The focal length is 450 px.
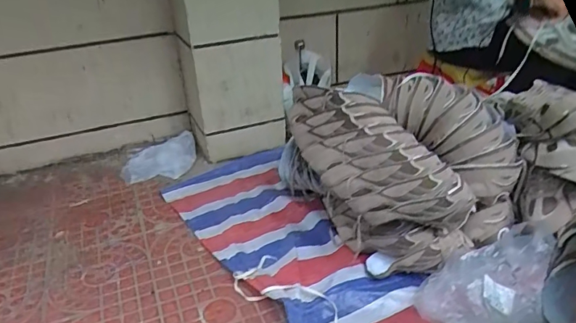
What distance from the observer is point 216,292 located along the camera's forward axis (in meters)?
1.055

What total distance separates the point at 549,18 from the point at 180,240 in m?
1.158

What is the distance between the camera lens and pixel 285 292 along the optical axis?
0.974m

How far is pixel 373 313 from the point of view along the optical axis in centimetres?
97.3

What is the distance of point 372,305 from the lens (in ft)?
3.215

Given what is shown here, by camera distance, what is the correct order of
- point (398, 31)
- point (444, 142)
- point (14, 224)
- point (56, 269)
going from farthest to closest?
point (398, 31) > point (14, 224) > point (56, 269) > point (444, 142)

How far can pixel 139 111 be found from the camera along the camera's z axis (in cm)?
168.1

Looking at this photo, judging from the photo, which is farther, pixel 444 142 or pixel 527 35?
pixel 527 35

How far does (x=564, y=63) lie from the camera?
1213 millimetres

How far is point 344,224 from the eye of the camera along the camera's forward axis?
1171 millimetres

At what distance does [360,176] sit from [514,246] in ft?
1.149

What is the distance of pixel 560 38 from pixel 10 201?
1679mm

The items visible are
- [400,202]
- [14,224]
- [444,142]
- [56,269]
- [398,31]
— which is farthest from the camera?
[398,31]

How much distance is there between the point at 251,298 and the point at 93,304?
14.87 inches

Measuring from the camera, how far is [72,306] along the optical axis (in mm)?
1046

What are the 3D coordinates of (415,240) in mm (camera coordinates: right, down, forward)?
(286, 177, 1007)

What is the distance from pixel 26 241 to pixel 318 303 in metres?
0.862

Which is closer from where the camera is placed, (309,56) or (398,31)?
(309,56)

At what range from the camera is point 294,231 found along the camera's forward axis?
1196mm

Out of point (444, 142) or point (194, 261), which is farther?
point (194, 261)

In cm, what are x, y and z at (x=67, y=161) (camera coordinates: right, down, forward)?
(-76.6, 0.1, 155.3)

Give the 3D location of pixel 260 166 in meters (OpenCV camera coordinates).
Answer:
(-0.091, 0.016, 1.492)

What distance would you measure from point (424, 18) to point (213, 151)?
2.871 ft
